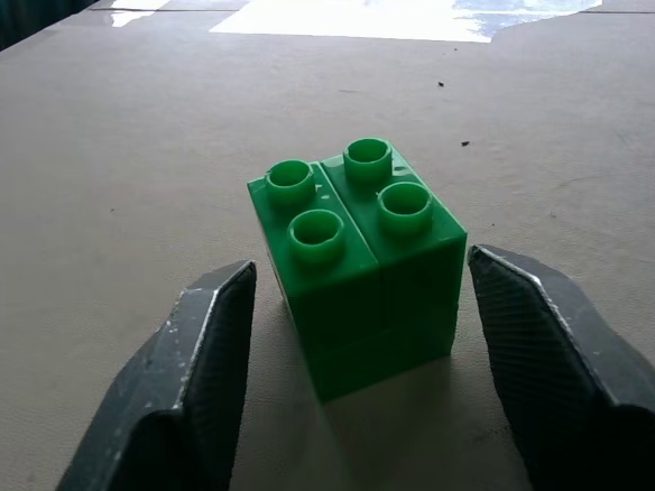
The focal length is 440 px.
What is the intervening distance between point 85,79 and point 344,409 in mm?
262

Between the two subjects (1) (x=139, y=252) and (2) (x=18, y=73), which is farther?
(2) (x=18, y=73)

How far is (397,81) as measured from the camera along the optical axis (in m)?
0.202

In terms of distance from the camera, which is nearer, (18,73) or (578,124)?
(578,124)

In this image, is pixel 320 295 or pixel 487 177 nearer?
pixel 320 295

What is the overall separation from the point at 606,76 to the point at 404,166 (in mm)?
137

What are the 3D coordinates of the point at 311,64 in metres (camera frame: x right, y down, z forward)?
(-0.008, -0.094, 0.229)

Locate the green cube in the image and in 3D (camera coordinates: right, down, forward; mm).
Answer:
(352,257), at (5, 2, 84)

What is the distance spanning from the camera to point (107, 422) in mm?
61

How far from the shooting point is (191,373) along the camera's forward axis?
2.55 inches

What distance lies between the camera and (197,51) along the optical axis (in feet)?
0.885

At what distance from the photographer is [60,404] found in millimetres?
101

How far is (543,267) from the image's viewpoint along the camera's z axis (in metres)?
0.088

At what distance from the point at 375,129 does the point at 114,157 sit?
4.31 inches

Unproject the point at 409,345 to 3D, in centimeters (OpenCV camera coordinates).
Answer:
(1.8, 2.2, 9.9)

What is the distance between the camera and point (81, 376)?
0.347 feet

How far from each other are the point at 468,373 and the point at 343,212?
0.147 feet

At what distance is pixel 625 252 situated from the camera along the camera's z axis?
114 millimetres
